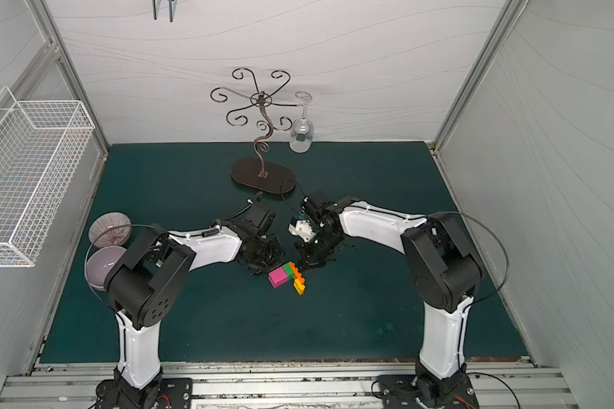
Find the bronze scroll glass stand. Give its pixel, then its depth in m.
(255, 173), 1.129 m
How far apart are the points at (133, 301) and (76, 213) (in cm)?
72.3
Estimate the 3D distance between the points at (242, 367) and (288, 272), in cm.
24.4
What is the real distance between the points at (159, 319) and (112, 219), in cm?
56.0
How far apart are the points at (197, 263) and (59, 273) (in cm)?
62.8
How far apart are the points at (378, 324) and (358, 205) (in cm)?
34.0
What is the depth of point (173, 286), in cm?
50.4
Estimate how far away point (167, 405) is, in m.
0.736
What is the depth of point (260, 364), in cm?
82.1
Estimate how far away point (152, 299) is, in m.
0.492
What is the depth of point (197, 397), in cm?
76.1
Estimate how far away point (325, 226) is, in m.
0.739
